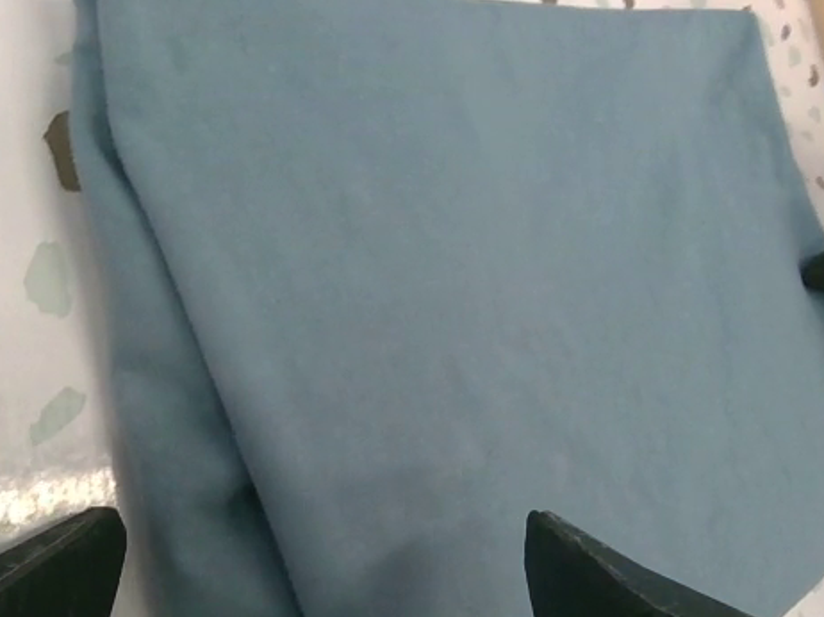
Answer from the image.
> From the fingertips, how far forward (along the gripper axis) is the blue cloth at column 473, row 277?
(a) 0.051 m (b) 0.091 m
(b)
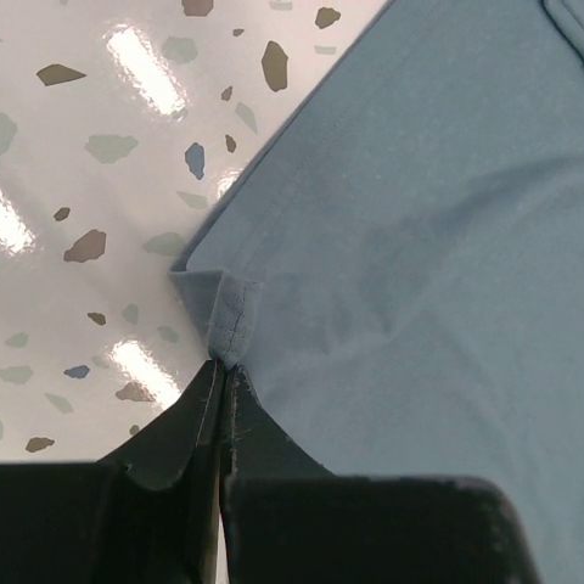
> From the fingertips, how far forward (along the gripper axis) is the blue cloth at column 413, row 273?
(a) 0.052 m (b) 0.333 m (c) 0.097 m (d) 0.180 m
(c)
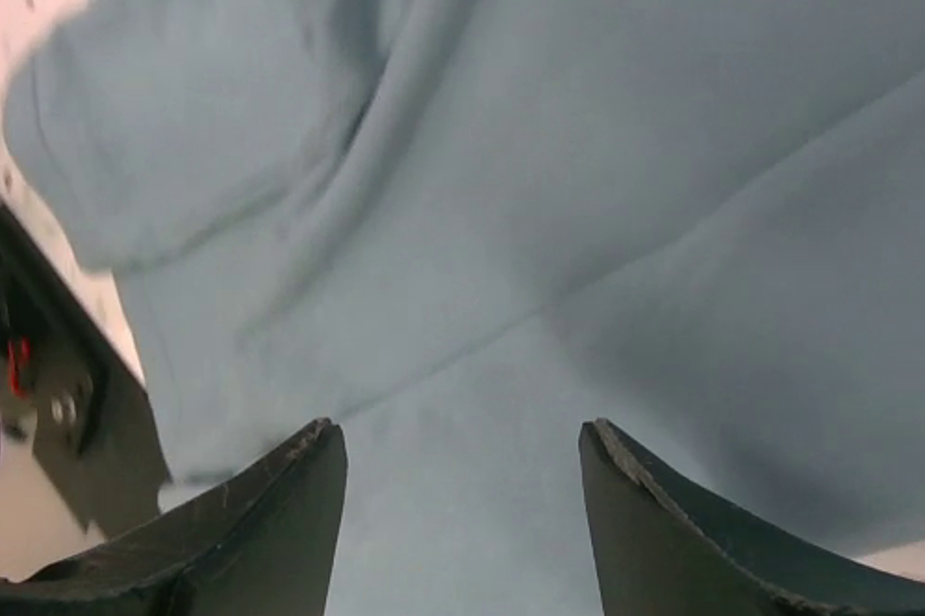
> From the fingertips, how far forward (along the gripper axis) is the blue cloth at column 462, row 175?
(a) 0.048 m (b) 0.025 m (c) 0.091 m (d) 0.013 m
(c)
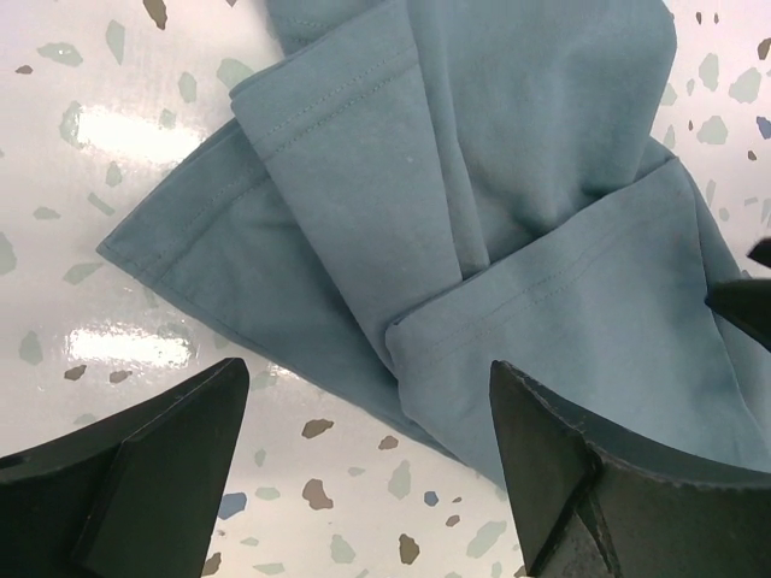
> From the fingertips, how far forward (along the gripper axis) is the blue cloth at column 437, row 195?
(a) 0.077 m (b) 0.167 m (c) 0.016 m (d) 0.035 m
(a)
